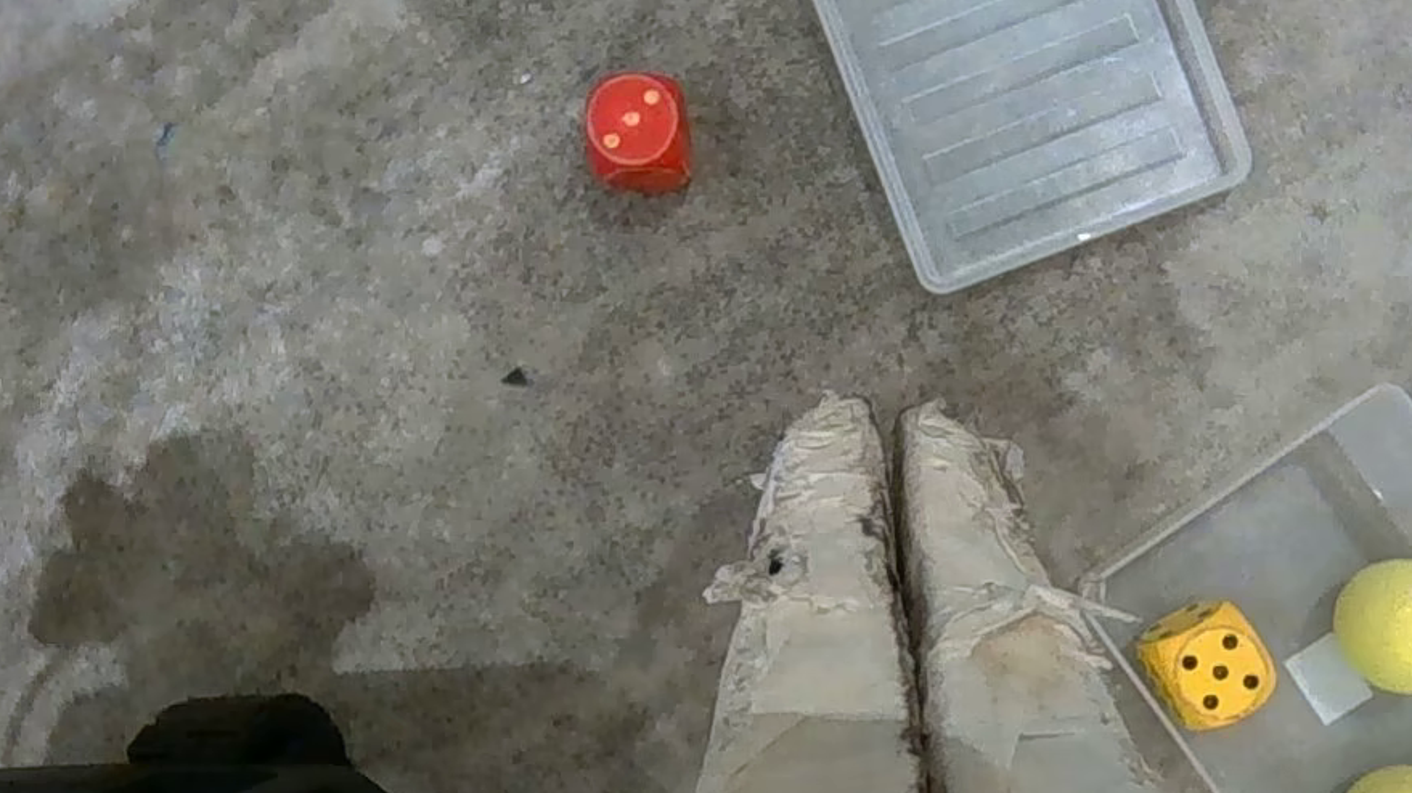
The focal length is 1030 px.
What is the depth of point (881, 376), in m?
0.560
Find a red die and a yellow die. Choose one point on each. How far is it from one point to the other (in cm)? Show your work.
Red die: pixel (638, 135), depth ≈ 51.9 cm
Yellow die: pixel (1202, 652), depth ≈ 49.7 cm
Difference in the image plane ≈ 37.8 cm
Depth difference = 51.9 - 49.7 = 2.2 cm
Distance = √(difference in the image plane² + depth difference²) = √(37.8² + 2.2²) = 37.9 cm
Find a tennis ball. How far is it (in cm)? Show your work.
Pixel: (1409, 617)
Opposite edges: (1409, 559), (1409, 694)
Span in the image = 694 - 559 = 135 px
Real span ≈ 6.5 cm
Distance from the camera = focal length · real span / span in the image = 1030 · 6.5 / 135 = 49.6 cm
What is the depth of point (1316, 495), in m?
0.545
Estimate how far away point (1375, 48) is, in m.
0.543
